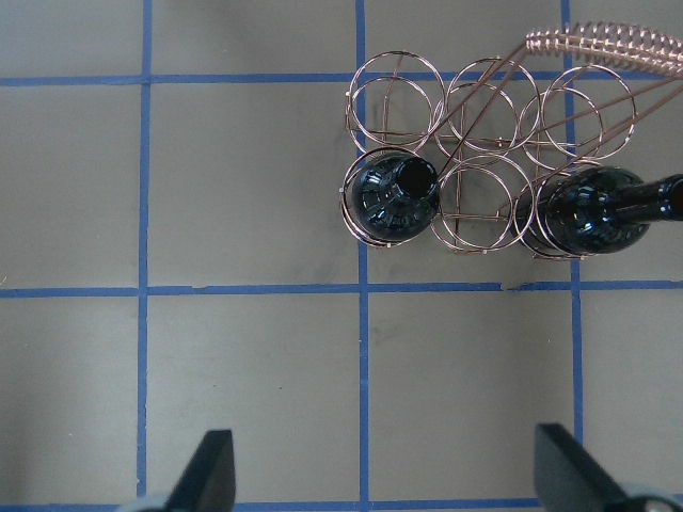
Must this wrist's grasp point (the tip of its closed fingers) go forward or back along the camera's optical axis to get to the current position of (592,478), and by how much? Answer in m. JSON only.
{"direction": "back", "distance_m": 0.046}

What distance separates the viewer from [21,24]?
55.6 cm

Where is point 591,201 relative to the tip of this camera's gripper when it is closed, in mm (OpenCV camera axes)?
(178, -100, 221)

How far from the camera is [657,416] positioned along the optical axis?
21.58 inches

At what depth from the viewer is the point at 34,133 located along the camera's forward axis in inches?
21.75

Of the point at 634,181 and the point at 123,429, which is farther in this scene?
the point at 123,429

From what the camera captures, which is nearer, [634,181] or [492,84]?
[634,181]

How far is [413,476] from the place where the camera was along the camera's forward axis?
54.3 cm

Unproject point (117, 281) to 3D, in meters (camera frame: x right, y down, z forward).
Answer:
(-0.256, 0.031, 0.548)

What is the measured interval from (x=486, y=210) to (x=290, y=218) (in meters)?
0.219

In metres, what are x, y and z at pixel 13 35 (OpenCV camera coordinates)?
(-0.381, -0.247, 0.556)

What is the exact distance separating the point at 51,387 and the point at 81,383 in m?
0.034

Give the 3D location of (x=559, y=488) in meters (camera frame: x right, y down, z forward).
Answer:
(0.055, 0.061, 0.128)

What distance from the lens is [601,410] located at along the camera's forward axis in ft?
1.798

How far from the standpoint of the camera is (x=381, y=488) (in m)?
0.542

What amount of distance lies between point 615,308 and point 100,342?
22.62 inches

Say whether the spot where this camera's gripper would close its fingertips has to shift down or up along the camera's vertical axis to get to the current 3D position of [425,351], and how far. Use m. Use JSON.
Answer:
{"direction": "down", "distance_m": 0.050}

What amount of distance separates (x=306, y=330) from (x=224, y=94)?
0.281 meters

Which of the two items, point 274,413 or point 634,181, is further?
point 274,413

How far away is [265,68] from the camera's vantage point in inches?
21.96

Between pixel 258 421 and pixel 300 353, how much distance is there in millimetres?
88

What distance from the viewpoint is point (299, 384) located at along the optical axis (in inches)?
21.49

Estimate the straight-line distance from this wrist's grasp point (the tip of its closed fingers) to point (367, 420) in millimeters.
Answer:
406

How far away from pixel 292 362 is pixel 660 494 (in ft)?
1.426

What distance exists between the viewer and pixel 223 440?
13.8 centimetres
